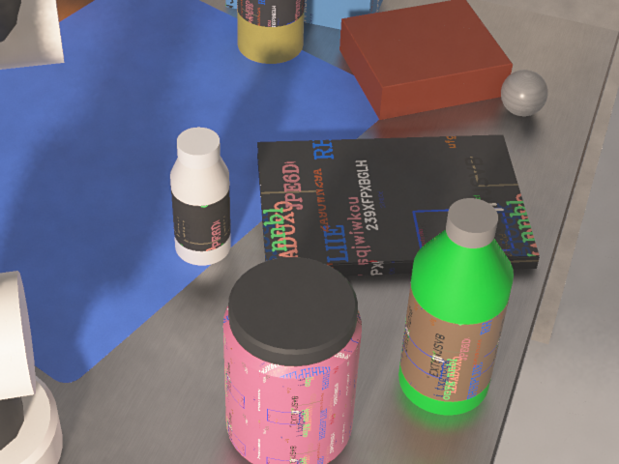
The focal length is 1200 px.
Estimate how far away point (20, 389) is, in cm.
68.3
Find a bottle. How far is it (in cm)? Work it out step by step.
Location: (200, 198)
Opposite edges: (172, 198), (229, 194)
Size in the image = √((229 - 172)² + (198 - 194)²) = 57 px
Actual size ≈ 4.1 cm
Distance = focal length · actual size / size in the image = 1200 · 4.1 / 57 = 86.3 cm
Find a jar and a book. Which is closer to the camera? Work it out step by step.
Jar: pixel (291, 362), depth ≈ 68.8 cm
Book: pixel (384, 198), depth ≈ 93.6 cm
Depths: 68.8 < 93.6
Answer: jar
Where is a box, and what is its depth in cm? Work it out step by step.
Location: (424, 58)
Opposite edges: (351, 71), (497, 43)
Size in the image = √((497 - 351)² + (71 - 43)²) = 149 px
Actual size ≈ 12.9 cm
Distance = focal length · actual size / size in the image = 1200 · 12.9 / 149 = 103.9 cm
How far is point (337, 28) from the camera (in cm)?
111.4
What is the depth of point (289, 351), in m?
0.68
